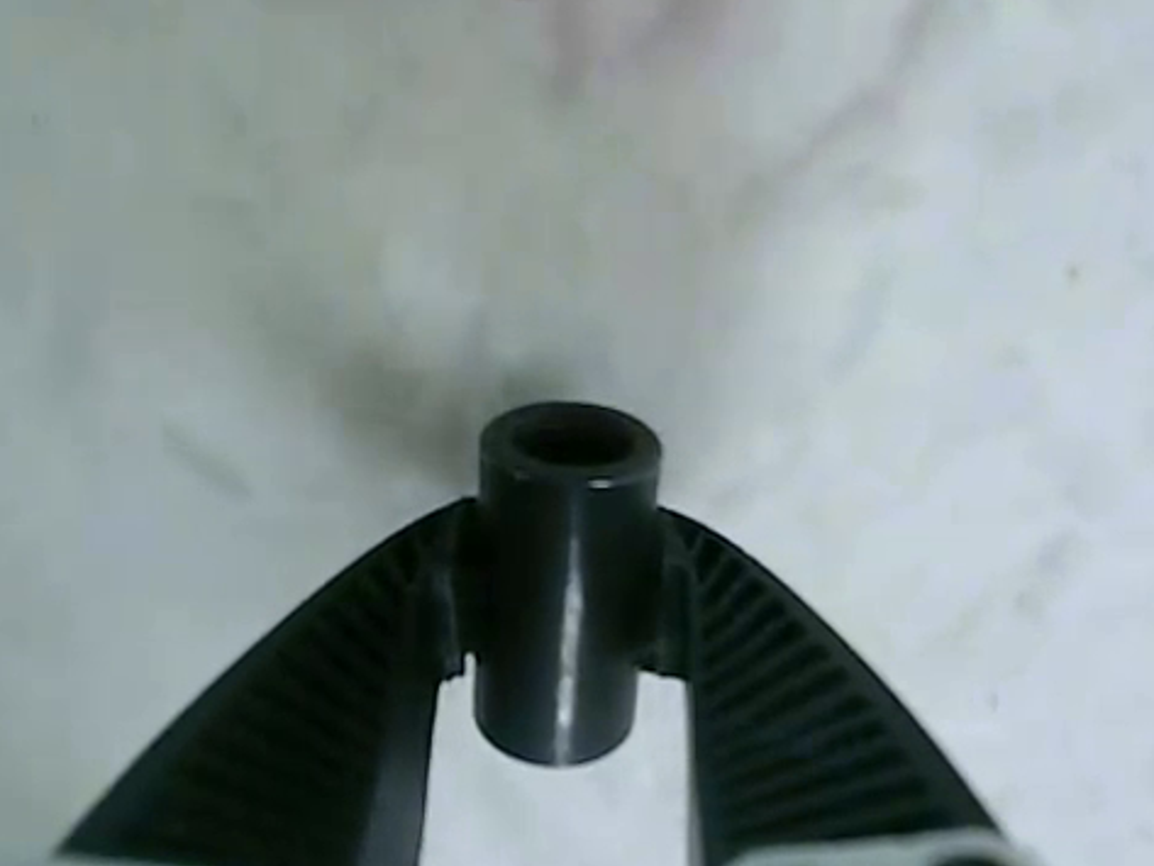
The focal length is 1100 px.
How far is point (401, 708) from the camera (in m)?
0.10
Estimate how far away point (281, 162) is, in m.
0.12
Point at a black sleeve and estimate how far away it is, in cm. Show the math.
Pixel: (572, 603)
Edge pixels: (551, 764), (574, 404)
Span in pixels = sqrt((574 - 551)**2 + (764 - 404)**2) = 361 px
Actual span ~ 4.0 cm
Depth = focal length * actual span / span in pixels = 1100 * 4.0 / 361 = 12.2 cm
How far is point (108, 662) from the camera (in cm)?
14.9
